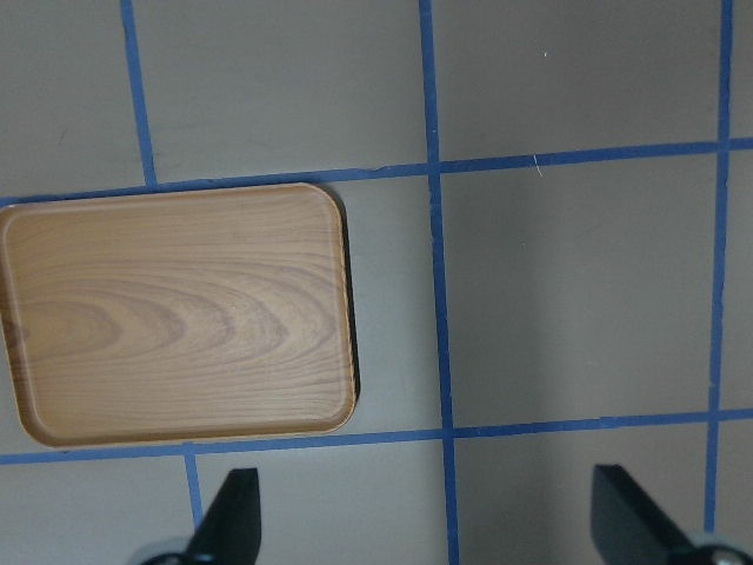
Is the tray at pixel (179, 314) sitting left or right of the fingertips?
Left.
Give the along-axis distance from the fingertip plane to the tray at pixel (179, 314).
0.328 meters.
